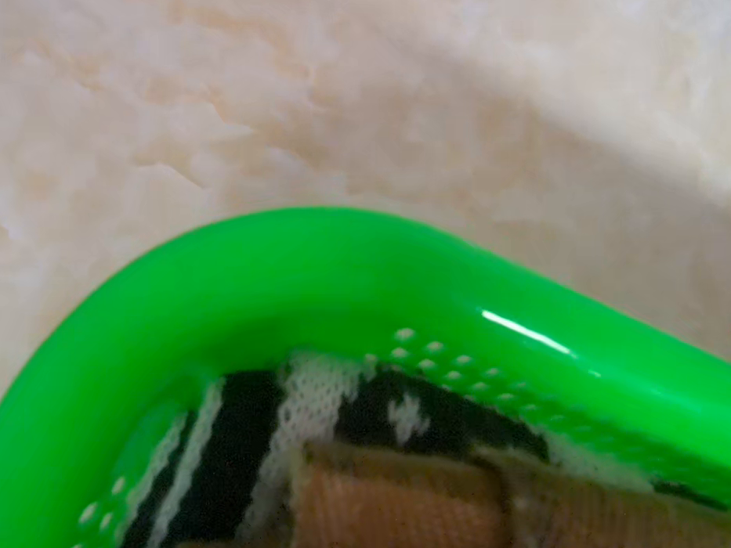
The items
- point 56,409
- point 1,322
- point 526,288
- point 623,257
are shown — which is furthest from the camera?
point 623,257

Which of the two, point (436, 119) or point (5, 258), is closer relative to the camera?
point (5, 258)

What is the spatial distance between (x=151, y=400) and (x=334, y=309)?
4.1cm

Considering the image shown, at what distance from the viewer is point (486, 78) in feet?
0.765

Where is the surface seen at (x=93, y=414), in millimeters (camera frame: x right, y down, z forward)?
(-51, 24, 91)

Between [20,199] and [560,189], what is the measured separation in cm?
21.0

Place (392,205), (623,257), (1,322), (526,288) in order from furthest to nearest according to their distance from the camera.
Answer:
(623,257) > (392,205) > (1,322) > (526,288)

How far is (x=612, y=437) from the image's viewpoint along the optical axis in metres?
0.128

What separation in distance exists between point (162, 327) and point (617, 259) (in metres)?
0.198

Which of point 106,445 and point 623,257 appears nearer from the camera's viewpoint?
point 106,445

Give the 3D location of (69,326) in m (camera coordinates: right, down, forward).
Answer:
(-0.055, 0.009, 0.092)

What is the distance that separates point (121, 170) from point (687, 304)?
23.4cm

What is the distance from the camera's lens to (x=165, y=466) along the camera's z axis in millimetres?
110

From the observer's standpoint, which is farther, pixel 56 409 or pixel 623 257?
pixel 623 257

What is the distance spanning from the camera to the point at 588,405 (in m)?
0.120

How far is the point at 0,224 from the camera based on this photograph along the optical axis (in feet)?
0.561

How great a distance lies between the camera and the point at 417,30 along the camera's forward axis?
0.229 meters

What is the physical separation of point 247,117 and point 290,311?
0.394 ft

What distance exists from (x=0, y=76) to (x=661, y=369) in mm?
220

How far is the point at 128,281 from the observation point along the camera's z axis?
0.311ft

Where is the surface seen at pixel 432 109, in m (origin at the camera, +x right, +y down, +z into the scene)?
(0.026, -0.062, 0.224)

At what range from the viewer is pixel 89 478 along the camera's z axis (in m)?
0.092

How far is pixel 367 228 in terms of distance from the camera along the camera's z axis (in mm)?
105
